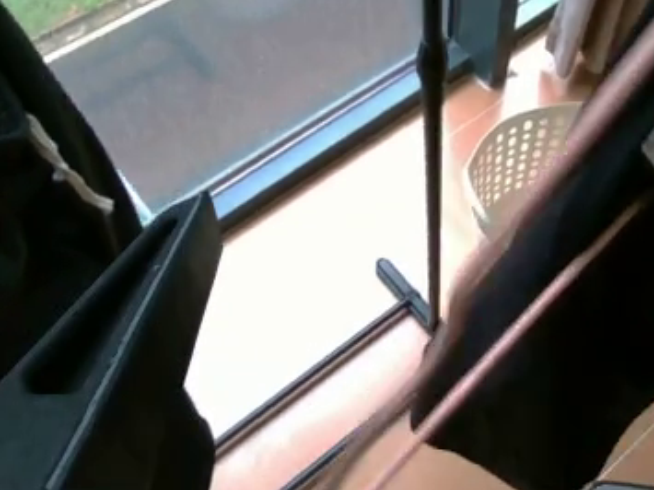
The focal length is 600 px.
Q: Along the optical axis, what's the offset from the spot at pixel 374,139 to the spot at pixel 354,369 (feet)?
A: -1.0 feet.
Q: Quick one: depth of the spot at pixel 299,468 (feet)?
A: 4.0 feet.
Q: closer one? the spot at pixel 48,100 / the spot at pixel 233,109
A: The spot at pixel 48,100.
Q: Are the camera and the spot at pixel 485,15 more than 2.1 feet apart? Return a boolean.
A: True
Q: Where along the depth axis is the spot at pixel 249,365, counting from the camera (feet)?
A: 4.5 feet.
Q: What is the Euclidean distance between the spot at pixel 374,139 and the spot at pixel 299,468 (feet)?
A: 2.8 feet.
